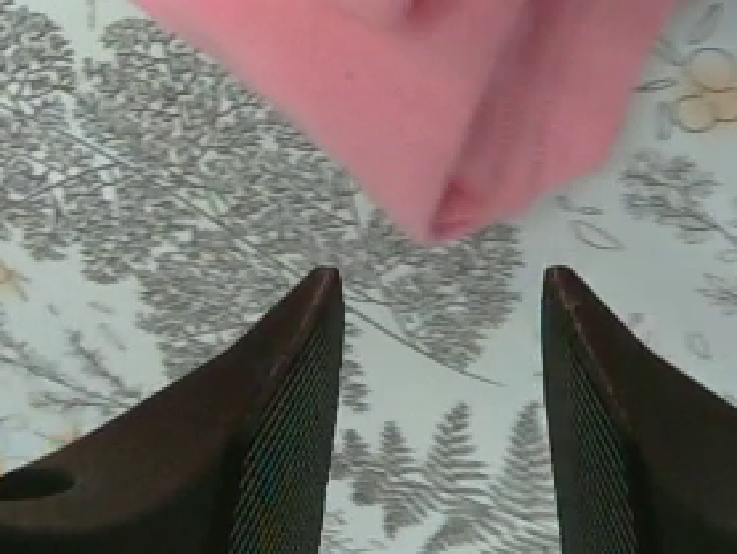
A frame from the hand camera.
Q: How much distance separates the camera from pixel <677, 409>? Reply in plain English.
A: Roughly 9.2 centimetres.
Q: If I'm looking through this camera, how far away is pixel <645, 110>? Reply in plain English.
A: Approximately 19.1 centimetres.
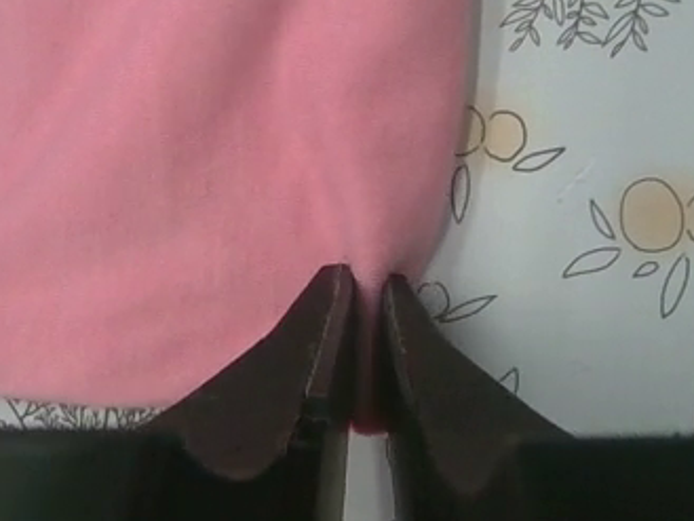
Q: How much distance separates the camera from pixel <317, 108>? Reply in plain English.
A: Roughly 14.4 centimetres.
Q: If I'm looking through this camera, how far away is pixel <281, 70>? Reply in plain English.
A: Approximately 14.6 centimetres.
